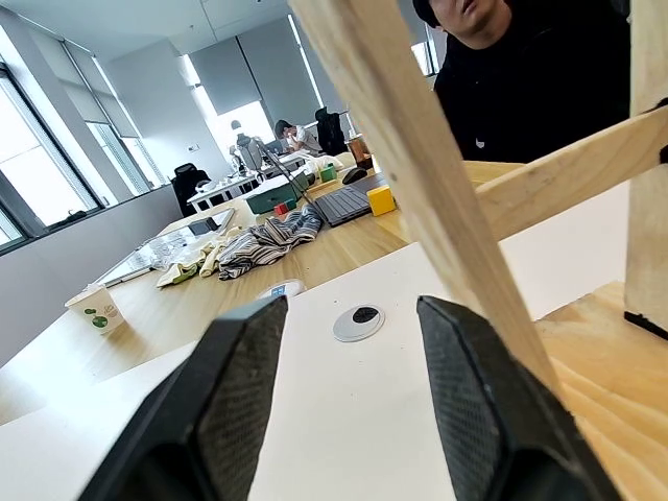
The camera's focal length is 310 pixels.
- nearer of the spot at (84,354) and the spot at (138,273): the spot at (84,354)
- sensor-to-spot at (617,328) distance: 0.208 m
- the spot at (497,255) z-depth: 0.123 m
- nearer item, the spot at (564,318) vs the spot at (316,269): the spot at (564,318)
